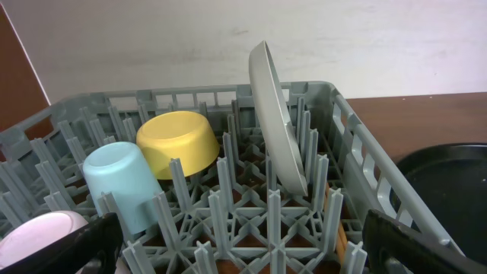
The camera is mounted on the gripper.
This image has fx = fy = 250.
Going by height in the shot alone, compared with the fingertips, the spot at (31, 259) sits lower.
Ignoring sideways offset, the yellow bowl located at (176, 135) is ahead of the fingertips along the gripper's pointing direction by 8.2 inches.
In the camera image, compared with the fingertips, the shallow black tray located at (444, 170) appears higher.
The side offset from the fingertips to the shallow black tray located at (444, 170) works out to 11.5 inches right.
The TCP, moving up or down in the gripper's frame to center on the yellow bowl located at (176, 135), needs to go 2.5 inches down.
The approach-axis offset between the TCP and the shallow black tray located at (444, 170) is 9.1 inches.
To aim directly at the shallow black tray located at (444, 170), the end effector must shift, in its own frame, down.
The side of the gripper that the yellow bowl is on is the left.
